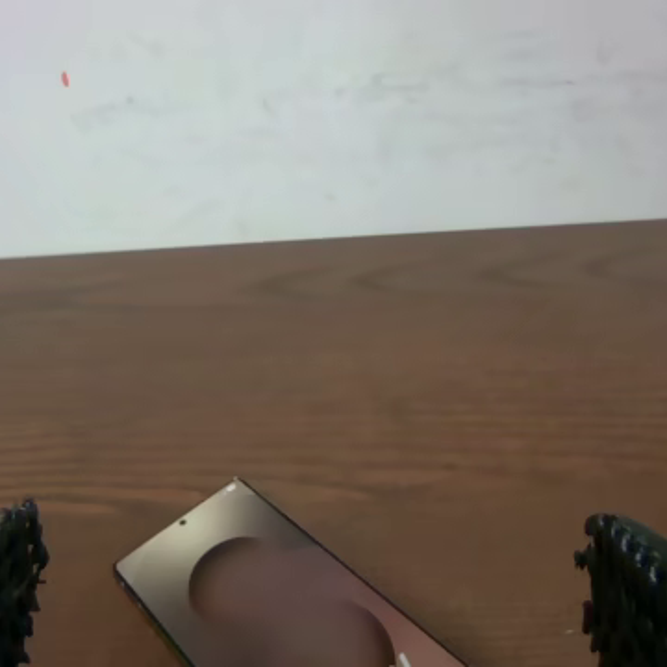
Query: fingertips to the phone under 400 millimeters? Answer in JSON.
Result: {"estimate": true}
